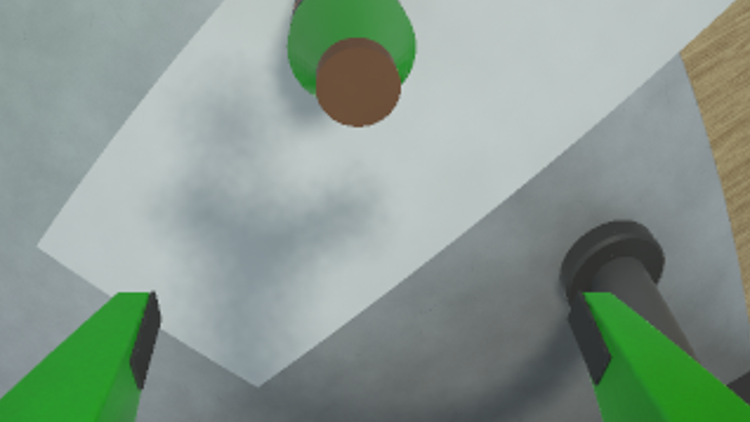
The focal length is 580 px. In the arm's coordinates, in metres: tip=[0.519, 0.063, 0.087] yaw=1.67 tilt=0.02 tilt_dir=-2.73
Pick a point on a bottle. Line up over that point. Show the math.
Bottle: pixel (350, 17)
Where the gripper would land: (347, 76)
Gap right in the picture ≈ 0.001 m
Gap up in the picture ≈ 0.014 m
Picture right, in the arm's axes = (cos(yaw), sin(yaw)) = (cos(1.67), sin(1.67)) = (-0.099, 0.995)
Picture up, in the arm's axes = (-sin(yaw), cos(yaw)) = (-0.995, -0.099)
Move = gap right * picture right + gap up * picture up = 0.001 * (-0.099, 0.995) + 0.014 * (-0.995, -0.099) = (-0.014, 0.000) m
New position = tip + move = (0.519, 0.063) + (-0.014, 0.000) = (0.505, 0.063) m
Distance to move = sqrt((-0.014)^2 + 0.000^2) = 0.014 m
Lined up already (within 0.02 m)? 0.014 < 0.02, so yes
